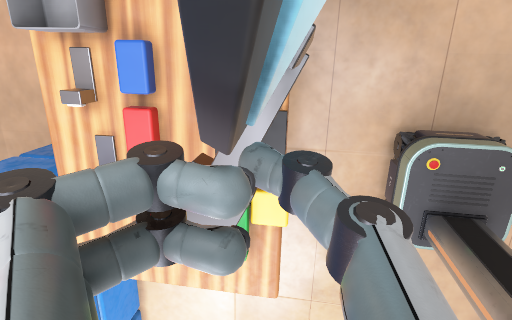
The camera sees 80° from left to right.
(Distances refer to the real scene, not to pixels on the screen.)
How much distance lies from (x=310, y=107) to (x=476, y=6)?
0.738 metres

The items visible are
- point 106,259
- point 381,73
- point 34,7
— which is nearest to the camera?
point 106,259

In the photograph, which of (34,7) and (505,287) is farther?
(505,287)

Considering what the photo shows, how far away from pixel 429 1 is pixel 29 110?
2005 millimetres

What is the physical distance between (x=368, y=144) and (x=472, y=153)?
0.407 m

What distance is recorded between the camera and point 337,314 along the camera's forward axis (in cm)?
174.2

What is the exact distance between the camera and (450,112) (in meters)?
1.316

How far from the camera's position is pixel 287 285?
173.6 centimetres

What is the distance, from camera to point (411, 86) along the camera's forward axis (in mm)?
1309

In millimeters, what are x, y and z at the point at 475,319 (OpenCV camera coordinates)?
(1164, 846, 1609)

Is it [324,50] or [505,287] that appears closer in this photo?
[505,287]

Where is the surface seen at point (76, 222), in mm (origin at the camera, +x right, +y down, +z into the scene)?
(-43, 15, 73)

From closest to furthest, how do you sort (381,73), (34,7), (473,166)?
(34,7), (473,166), (381,73)

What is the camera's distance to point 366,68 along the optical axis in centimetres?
131.5

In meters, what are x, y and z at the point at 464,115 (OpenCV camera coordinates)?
(0.901, -0.192, 1.311)

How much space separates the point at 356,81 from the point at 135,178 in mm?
1390

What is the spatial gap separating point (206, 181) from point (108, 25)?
715 millimetres

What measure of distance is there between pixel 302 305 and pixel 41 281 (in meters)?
1.927

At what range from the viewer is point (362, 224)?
0.259 ft

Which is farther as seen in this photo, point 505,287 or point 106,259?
point 505,287

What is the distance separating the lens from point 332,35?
4.255 ft

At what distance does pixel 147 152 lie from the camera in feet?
0.286

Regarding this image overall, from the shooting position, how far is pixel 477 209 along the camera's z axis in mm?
1178
